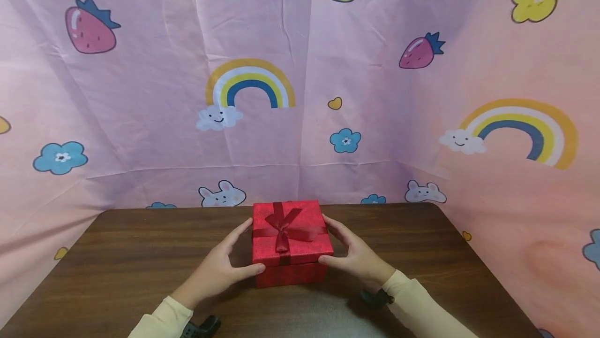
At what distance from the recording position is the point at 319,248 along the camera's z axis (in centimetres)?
43.0

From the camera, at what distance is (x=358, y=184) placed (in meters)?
0.691

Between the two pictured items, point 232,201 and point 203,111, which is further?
point 232,201

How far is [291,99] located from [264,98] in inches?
2.35

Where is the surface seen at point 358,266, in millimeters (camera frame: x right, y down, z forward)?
(90, 195, 403)

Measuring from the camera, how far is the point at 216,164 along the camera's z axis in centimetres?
58.5

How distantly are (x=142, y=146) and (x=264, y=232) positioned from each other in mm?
373

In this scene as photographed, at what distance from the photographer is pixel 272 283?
1.525 feet

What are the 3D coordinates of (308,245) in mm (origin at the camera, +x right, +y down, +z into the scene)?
(-1, 162, 425)

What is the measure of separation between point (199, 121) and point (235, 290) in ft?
1.343

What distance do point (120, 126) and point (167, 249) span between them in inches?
12.99

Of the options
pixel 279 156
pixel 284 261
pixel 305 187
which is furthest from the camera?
pixel 305 187

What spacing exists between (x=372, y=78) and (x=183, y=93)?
0.414m

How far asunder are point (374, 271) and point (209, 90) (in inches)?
19.94

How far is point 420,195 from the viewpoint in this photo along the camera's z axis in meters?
0.748

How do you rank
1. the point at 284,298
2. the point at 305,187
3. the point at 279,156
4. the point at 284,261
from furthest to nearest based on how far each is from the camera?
the point at 305,187 → the point at 279,156 → the point at 284,298 → the point at 284,261

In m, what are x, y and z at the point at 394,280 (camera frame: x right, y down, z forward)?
(0.153, 0.221, 0.401)

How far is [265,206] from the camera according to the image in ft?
1.643

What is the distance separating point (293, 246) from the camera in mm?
417

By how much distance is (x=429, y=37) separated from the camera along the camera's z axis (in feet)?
1.555

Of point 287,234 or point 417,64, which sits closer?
point 287,234

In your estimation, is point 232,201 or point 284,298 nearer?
point 284,298

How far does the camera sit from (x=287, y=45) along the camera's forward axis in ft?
1.413
